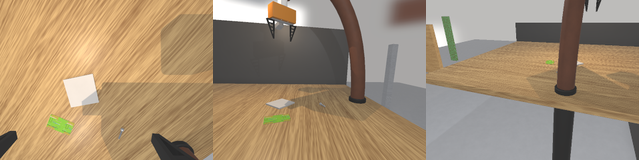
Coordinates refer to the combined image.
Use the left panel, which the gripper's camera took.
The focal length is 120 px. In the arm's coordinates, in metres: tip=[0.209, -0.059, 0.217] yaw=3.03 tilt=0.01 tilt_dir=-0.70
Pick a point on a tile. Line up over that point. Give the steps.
Tile: at (81, 90)
Spot straight below the gripper: (97, 71)
Offset right in the image ~ -0.047 m
Offset up in the image ~ -0.059 m
Image right, in the arm's axes = (cos(yaw), sin(yaw)) = (cos(3.03), sin(3.03)) = (-0.994, 0.111)
Image up, in the arm's axes = (-sin(yaw), cos(yaw)) = (-0.111, -0.994)
Move = offset right * image right + offset up * image up = -0.047 * (-0.994, 0.111) + (-0.059) * (-0.111, -0.994) = (0.053, 0.053) m
New position = tip + move = (0.209, -0.059) + (0.053, 0.053) = (0.262, -0.006) m
Length of the move = sqrt(0.053**2 + 0.053**2) = 0.075 m
Lined up already (within 0.02 m)? 0.075 >= 0.02, so no
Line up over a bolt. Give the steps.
Bolt: at (122, 130)
Spot straight below the gripper: (97, 71)
Offset right in the image ~ 0.085 m
Offset up in the image ~ -0.194 m
Image right, in the arm's axes = (cos(yaw), sin(yaw)) = (cos(3.03), sin(3.03)) = (-0.994, 0.111)
Image up, in the arm's axes = (-sin(yaw), cos(yaw)) = (-0.111, -0.994)
Move = offset right * image right + offset up * image up = 0.085 * (-0.994, 0.111) + (-0.194) * (-0.111, -0.994) = (-0.063, 0.202) m
New position = tip + move = (0.209, -0.059) + (-0.063, 0.202) = (0.146, 0.143) m
Length of the move = sqrt((-0.063)**2 + 0.202**2) = 0.212 m
Lined up already (within 0.02 m)? 0.212 >= 0.02, so no
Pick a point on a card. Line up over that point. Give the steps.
Card: at (60, 124)
Spot straight below the gripper: (97, 71)
Offset right in the image ~ -0.124 m
Offset up in the image ~ -0.184 m
Image right, in the arm's axes = (cos(yaw), sin(yaw)) = (cos(3.03), sin(3.03)) = (-0.994, 0.111)
Image up, in the arm's axes = (-sin(yaw), cos(yaw)) = (-0.111, -0.994)
Move = offset right * image right + offset up * image up = -0.124 * (-0.994, 0.111) + (-0.184) * (-0.111, -0.994) = (0.144, 0.169) m
New position = tip + move = (0.209, -0.059) + (0.144, 0.169) = (0.353, 0.110) m
Length of the move = sqrt(0.144**2 + 0.169**2) = 0.222 m
Lined up already (within 0.02 m)? 0.222 >= 0.02, so no
